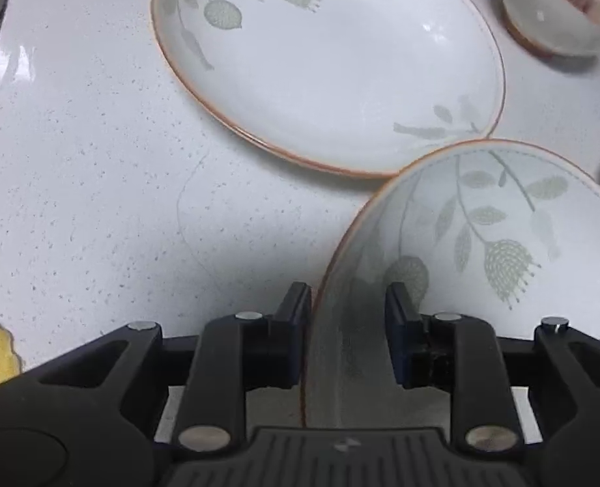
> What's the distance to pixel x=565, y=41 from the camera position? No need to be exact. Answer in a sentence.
In camera coordinates, pixel x=565, y=41 has a depth of 27 centimeters.
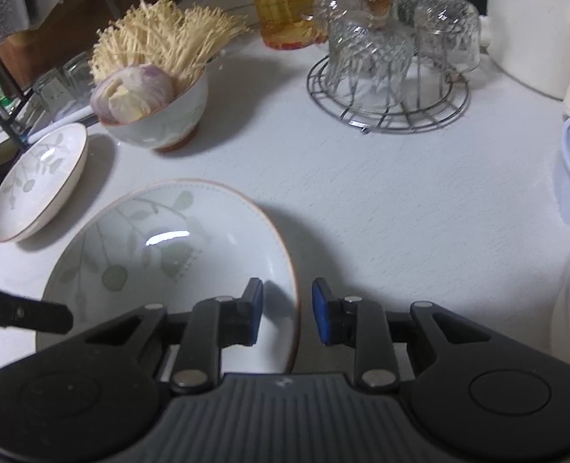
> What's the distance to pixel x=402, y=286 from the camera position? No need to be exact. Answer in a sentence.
In camera coordinates, pixel x=402, y=286 has a depth of 19 centimeters.
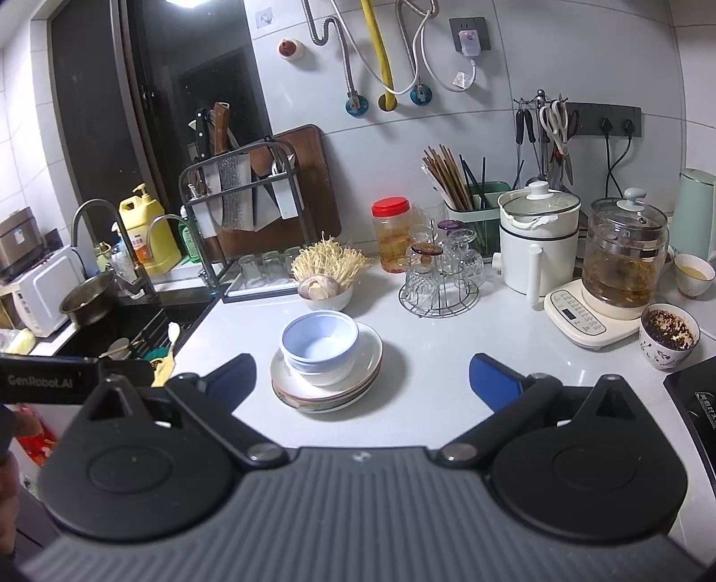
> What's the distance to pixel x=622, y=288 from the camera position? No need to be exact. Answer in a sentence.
In camera coordinates, pixel x=622, y=288 has a depth of 42 centimeters.
